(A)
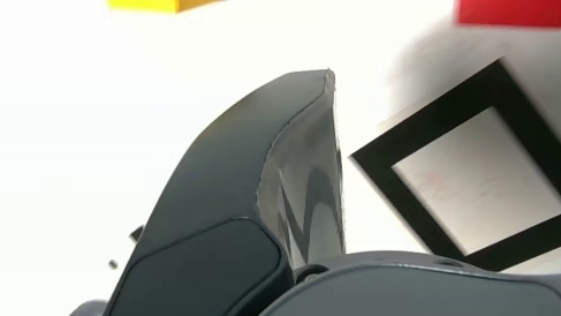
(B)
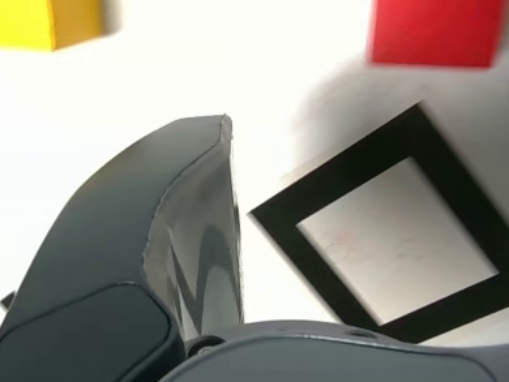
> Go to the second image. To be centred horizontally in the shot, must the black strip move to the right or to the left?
left
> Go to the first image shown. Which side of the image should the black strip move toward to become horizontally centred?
left
